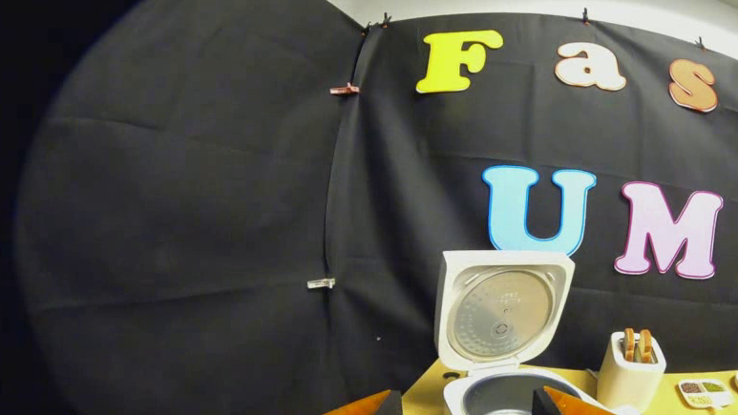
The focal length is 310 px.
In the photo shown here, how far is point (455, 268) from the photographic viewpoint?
41.6cm

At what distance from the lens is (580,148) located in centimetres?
71.4

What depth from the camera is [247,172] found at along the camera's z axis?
2.541ft

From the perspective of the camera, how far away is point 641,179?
600mm

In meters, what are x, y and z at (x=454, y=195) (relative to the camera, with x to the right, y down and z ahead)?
(0.255, -0.045, 0.892)

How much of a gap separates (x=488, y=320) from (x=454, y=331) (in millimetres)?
63

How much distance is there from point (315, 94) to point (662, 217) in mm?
1149

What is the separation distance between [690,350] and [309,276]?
1.220m

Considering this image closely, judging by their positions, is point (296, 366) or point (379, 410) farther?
point (296, 366)

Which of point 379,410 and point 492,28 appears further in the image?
point 492,28

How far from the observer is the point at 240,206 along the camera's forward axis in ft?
2.480

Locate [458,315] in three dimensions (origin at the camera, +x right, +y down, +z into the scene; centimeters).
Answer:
(13.6, 19.2, 43.5)

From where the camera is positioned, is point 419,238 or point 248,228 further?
point 419,238

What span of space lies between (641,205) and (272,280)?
106.5 centimetres

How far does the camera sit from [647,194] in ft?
1.912

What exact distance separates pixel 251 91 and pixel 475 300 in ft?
2.665

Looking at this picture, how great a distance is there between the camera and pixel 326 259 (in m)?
0.993

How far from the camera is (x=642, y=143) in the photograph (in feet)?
1.991

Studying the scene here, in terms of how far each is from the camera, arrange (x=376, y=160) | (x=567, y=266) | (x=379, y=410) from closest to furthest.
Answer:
(x=379, y=410), (x=567, y=266), (x=376, y=160)

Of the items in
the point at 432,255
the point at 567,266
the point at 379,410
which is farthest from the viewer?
the point at 432,255

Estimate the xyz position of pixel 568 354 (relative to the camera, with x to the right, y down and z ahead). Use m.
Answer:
(0.553, 0.478, 0.639)

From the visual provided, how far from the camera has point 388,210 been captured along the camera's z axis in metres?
0.971

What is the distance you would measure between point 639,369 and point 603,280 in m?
0.356
